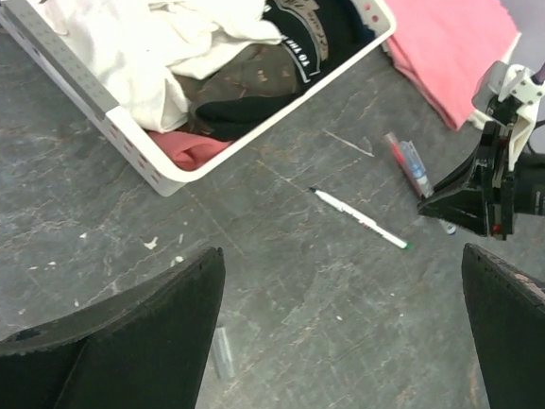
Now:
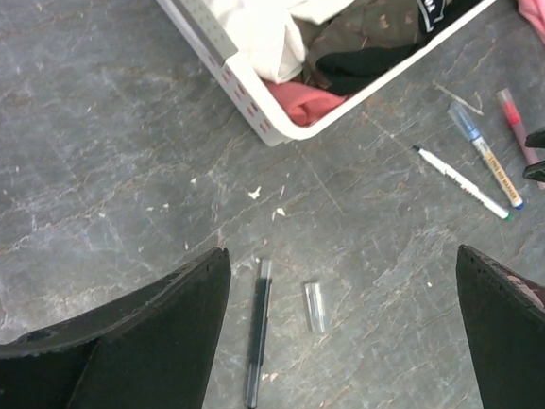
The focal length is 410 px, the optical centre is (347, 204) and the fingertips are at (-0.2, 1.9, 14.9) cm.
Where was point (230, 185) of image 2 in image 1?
[125, 237]
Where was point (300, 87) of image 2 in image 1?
[184, 135]
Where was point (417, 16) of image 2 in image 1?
[293, 70]
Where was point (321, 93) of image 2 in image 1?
[204, 139]
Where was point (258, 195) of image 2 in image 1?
[155, 245]
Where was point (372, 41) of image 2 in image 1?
[251, 91]
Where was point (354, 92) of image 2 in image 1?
[238, 137]
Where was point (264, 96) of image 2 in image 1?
[148, 145]
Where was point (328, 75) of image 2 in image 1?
[209, 122]
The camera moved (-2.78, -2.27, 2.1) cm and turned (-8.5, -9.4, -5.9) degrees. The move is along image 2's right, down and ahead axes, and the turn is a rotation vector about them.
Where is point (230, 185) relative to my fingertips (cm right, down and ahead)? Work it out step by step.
Same point in image 1: (125, 237)
Lens distortion: small
Without the rotation = (125, 237) rotated by (8.5, 9.4, 5.9) degrees = (206, 158)
Shift in y = 158 - 185 = -27 px
Pixels from centre = 158 - 204 = -46 px
Depth = (focal length * move down - pixels from centre * move ahead) / shift = (410 * (-2.27) - (-46) * 2.1) / (-27) = (-930.7 - (-96.6)) / (-27) = -834.1 / (-27) = 30.9 cm
Right of the camera = (x - centre x) * depth / focal length = (230 - 347) * 30.9 / 410 = -8.8 cm
Down from the camera = (y - centre y) * depth / focal length = (185 - 204) * 30.9 / 410 = -1.4 cm
Offset = (right, down, depth) - fingertips = (-8.8, -1.4, 30.9) - (-0.2, 1.9, 14.9) = (-8.6, -3.3, 16.0) cm
Between the fingers? no
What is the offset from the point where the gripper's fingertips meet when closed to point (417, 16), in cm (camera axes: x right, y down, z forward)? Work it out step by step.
Same point in image 1: (293, 70)
Lens distortion: small
Without the rotation = (293, 70) rotated by (8.5, 9.4, 5.9) degrees = (377, -2)
Shift in x = 377 - 417 = -40 px
Pixels from centre = 377 - 347 = 30 px
Depth = (focal length * move right - pixels from centre * move ahead) / shift = (410 * (-2.78) - 30 * 2.1) / (-40) = (-1139.8 - 63) / (-40) = -1202.8 / (-40) = 30.1 cm
Right of the camera = (x - centre x) * depth / focal length = (417 - 347) * 30.1 / 410 = 5.1 cm
Down from the camera = (y - centre y) * depth / focal length = (16 - 204) * 30.1 / 410 = -13.8 cm
Offset = (right, down, depth) - fingertips = (5.1, -13.8, 30.1) - (-0.2, 1.9, 14.9) = (5.3, -15.7, 15.2) cm
Between the fingers? no
